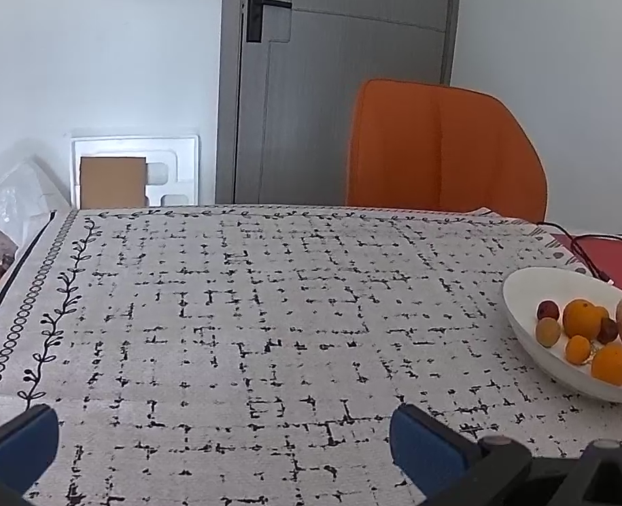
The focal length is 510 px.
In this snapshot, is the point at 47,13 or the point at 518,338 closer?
the point at 518,338

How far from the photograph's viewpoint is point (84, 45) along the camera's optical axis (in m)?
1.54

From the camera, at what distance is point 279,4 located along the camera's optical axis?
163.7 centimetres

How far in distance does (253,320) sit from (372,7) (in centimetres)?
164.0

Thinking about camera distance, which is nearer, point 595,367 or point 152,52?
point 595,367

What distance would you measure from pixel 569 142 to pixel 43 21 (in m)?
1.72

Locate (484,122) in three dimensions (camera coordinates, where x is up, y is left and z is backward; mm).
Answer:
(275, -370, -1004)

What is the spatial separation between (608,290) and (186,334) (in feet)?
1.46

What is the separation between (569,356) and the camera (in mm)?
411

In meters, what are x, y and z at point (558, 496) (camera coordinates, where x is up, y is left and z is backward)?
(-0.039, -0.043, -0.071)

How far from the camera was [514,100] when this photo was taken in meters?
1.51

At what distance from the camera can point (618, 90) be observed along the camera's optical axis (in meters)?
1.06

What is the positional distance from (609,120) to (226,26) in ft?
4.10

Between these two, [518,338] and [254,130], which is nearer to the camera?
[518,338]

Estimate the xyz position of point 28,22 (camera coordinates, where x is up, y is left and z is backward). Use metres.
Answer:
(0.841, 0.950, -1.451)

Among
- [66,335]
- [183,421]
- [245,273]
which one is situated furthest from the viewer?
[245,273]

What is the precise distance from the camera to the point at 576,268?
601 mm

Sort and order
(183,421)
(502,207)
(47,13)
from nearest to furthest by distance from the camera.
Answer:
(183,421), (502,207), (47,13)

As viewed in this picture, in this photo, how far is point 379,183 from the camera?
2.905ft

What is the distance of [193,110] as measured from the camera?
68.78 inches

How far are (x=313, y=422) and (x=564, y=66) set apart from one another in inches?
52.85

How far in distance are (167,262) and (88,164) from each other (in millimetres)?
1377

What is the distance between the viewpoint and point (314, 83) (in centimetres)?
179.3
